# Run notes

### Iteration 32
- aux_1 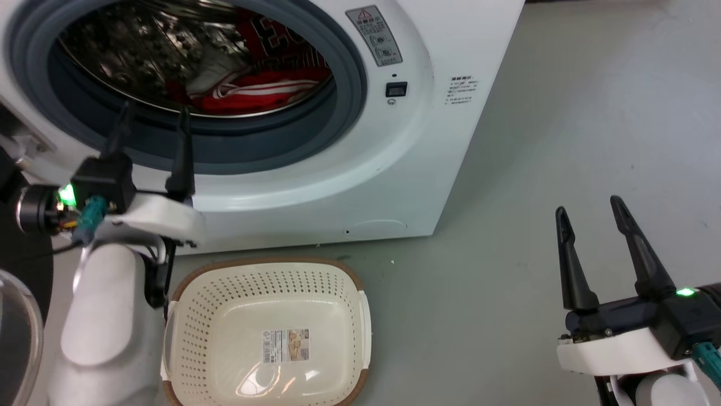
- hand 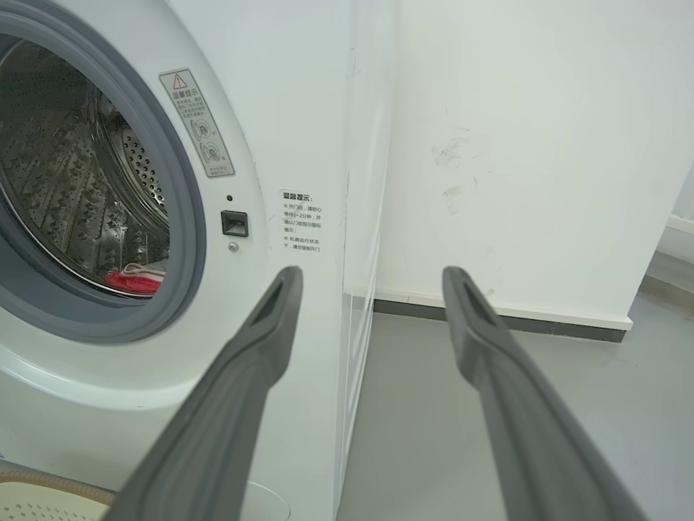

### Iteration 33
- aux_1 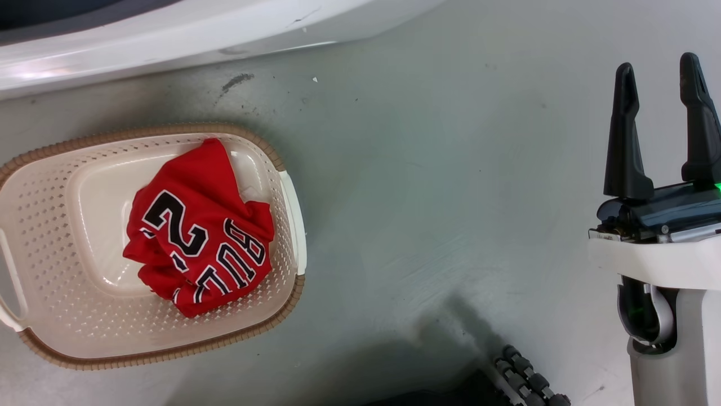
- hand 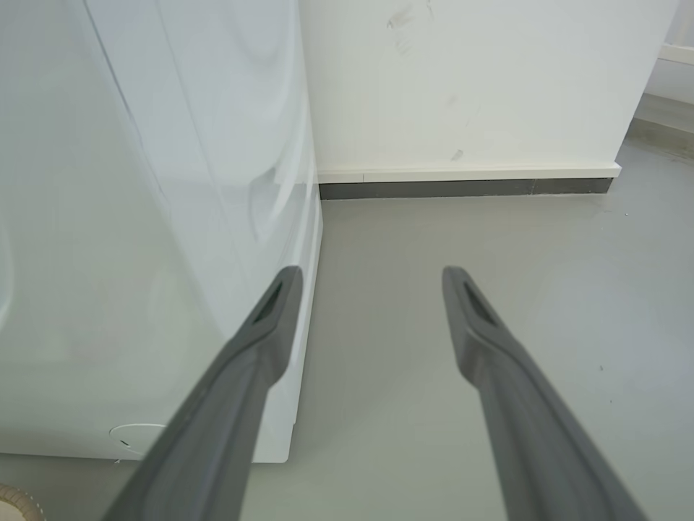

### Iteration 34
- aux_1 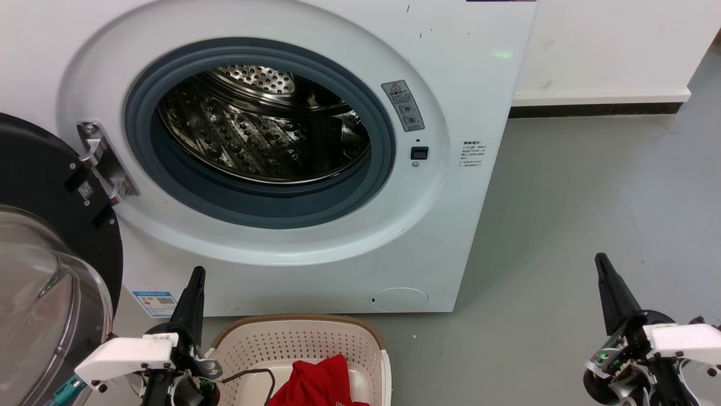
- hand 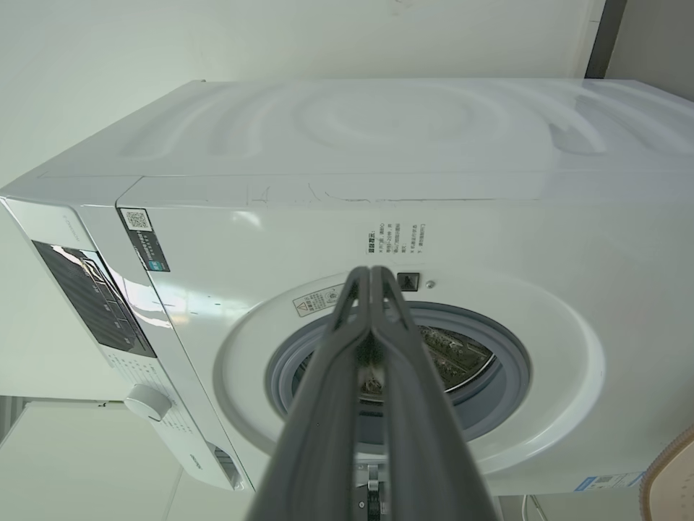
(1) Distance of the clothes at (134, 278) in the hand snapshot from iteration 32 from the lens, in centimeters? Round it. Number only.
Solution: 52
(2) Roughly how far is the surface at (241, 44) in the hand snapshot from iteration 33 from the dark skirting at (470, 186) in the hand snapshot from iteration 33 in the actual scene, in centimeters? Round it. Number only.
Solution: 66
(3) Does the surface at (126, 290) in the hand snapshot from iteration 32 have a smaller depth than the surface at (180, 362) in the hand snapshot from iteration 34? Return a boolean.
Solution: False
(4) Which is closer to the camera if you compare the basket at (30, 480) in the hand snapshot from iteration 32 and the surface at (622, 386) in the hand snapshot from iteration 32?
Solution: basket at (30, 480) in the hand snapshot from iteration 32
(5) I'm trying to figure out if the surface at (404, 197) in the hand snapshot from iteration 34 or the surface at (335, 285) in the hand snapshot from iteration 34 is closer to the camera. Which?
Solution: surface at (404, 197) in the hand snapshot from iteration 34
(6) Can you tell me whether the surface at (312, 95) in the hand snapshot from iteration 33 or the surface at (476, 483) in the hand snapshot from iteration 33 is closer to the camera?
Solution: surface at (476, 483) in the hand snapshot from iteration 33
